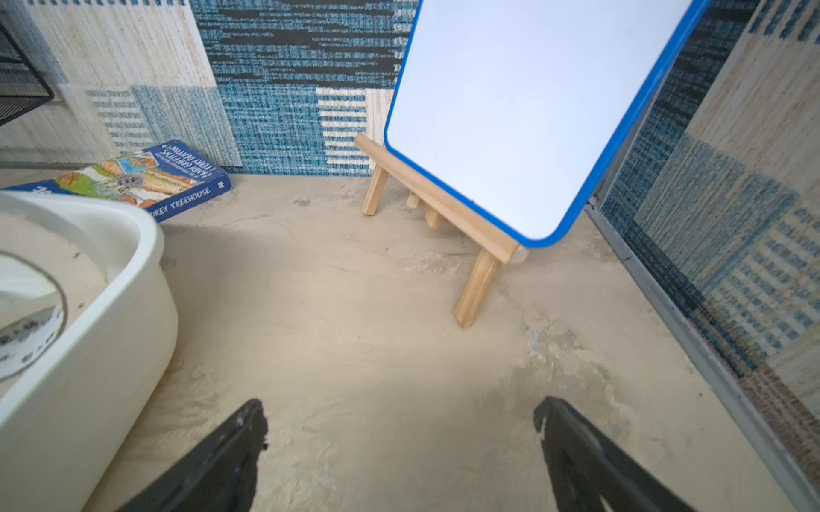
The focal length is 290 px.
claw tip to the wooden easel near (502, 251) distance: 0.122 metres.
